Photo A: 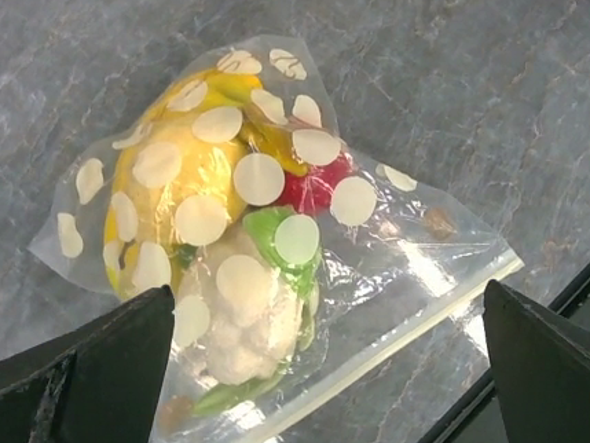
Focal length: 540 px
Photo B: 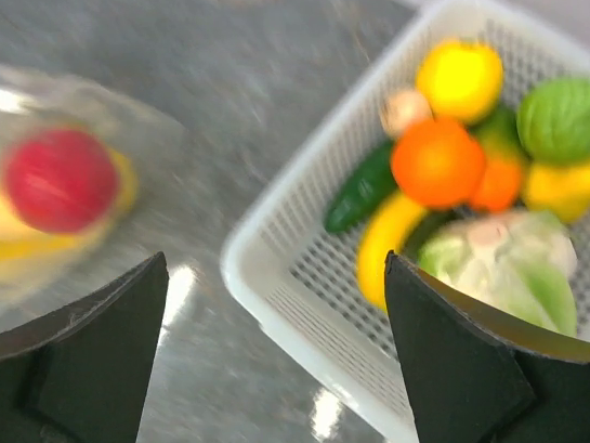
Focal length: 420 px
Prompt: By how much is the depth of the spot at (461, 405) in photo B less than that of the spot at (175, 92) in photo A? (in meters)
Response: 0.263 meters

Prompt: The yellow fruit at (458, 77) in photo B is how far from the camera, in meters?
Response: 0.373 meters

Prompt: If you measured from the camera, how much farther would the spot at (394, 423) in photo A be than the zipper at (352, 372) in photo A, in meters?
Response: 0.101 meters

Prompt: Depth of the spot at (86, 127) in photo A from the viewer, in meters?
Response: 0.418 meters

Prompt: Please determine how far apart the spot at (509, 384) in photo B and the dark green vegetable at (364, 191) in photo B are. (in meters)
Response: 0.341 meters

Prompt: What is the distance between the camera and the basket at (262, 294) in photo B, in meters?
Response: 0.338 meters

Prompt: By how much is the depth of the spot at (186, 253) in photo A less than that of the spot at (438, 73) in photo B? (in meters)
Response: 0.071 meters

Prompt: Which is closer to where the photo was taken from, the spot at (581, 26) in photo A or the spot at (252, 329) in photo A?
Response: the spot at (252, 329) in photo A

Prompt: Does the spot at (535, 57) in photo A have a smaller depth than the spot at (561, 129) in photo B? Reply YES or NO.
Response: NO

